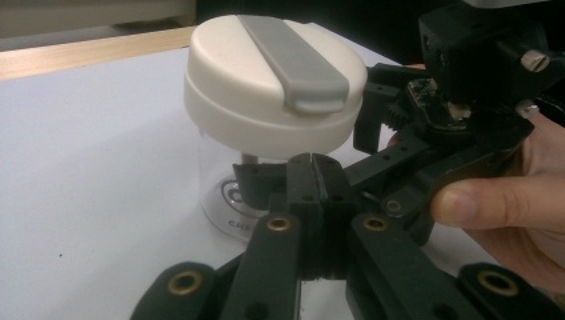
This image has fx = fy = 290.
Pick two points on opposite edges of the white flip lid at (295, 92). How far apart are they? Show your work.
True size ≈ 7.2 cm
Edges: (187, 71), (358, 105)
Apparent size = √((358 − 187)² + (105 − 71)²) = 174 px
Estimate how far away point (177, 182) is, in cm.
20.8
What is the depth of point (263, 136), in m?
0.102
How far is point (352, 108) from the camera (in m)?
0.121
